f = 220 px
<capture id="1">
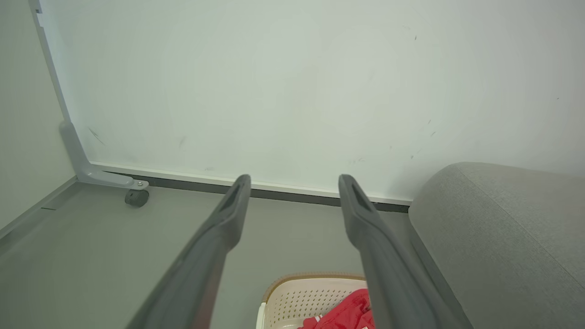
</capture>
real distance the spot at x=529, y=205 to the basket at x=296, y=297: 533 millimeters
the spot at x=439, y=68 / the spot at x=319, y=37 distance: 348 millimeters
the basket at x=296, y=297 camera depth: 467 millimeters
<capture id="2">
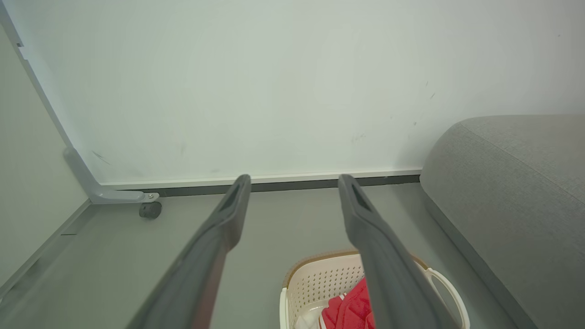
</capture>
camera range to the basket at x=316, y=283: 472 millimeters
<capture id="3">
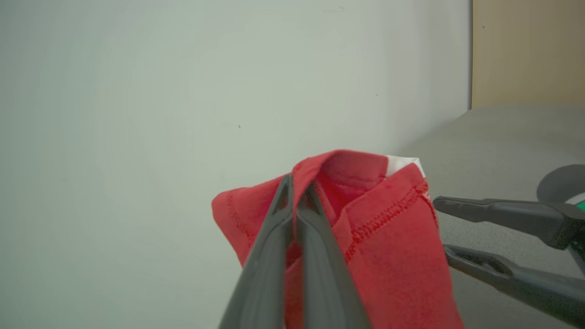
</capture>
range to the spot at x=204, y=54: 497 millimeters
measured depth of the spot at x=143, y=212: 486 millimeters
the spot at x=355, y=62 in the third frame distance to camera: 779 millimeters
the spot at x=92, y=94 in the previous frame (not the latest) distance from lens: 568 millimeters
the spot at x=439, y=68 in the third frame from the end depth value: 601 millimeters
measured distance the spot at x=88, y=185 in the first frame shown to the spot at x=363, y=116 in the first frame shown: 903 millimeters
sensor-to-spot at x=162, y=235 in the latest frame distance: 516 millimeters
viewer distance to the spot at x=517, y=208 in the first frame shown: 452 millimeters
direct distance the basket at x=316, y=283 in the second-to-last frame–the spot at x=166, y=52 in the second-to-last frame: 652 millimeters
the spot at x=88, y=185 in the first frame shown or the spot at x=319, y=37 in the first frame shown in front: The spot at x=319, y=37 in the first frame shown
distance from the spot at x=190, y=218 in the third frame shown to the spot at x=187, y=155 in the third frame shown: 156 millimeters
